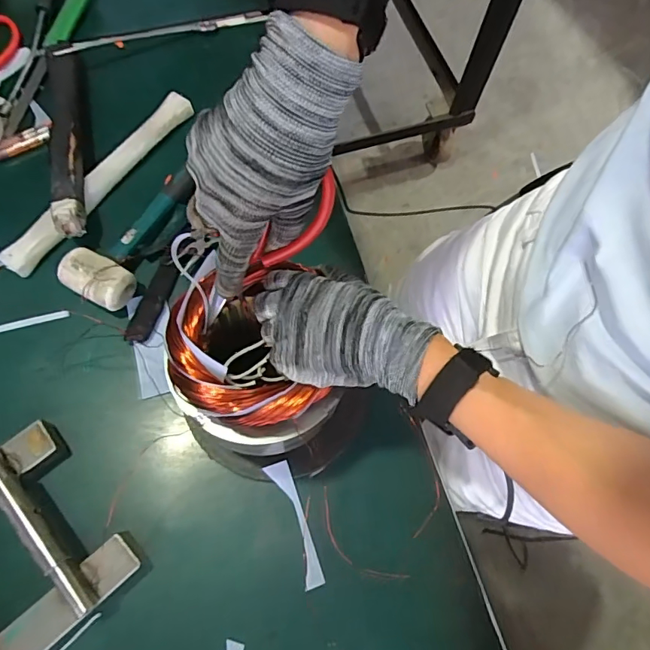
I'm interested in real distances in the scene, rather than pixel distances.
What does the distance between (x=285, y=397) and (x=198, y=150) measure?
0.570ft

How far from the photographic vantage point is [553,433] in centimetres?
27.4

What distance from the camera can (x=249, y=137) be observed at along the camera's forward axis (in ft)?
0.849

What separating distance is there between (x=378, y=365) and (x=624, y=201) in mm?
180

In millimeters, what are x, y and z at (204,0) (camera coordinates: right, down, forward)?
(-177, -475, 694)

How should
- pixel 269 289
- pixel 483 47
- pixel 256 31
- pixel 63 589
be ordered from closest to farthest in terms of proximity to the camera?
pixel 269 289 < pixel 63 589 < pixel 256 31 < pixel 483 47

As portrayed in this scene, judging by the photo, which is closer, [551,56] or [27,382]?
[27,382]

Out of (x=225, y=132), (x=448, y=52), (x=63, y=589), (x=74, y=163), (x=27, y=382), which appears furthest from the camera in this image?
(x=448, y=52)

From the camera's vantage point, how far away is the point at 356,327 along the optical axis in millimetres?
336

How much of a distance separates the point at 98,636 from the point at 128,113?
2.091 ft

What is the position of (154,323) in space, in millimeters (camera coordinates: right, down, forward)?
(-187, -1, 520)

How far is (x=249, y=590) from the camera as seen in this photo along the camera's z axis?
0.443 metres

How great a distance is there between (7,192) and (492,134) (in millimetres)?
1402

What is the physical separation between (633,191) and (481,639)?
0.400 meters

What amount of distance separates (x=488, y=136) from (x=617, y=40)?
0.720m

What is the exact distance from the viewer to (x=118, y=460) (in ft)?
1.568

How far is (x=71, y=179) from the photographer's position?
53.9 centimetres

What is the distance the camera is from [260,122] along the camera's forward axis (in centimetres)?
25.5

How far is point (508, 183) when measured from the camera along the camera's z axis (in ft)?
4.785

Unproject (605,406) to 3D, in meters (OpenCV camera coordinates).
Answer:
(0.177, 0.051, 0.299)

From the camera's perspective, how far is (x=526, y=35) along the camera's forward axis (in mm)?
1742

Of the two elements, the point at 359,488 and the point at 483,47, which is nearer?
the point at 359,488
